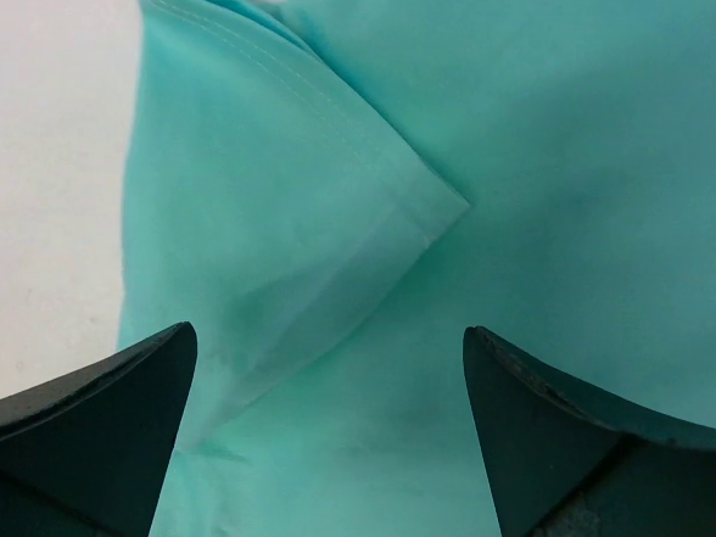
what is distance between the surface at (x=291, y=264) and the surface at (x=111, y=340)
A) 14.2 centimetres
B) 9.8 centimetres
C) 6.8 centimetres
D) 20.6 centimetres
B
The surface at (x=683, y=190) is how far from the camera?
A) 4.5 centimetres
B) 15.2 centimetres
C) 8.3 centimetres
B
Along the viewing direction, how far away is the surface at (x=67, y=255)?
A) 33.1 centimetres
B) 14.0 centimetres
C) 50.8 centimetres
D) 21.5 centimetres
D
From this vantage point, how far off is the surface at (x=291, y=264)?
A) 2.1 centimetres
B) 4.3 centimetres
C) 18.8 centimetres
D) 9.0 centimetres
C
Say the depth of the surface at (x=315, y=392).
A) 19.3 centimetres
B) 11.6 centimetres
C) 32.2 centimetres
A
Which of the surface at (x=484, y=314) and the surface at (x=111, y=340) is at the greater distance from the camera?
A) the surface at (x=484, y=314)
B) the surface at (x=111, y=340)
B
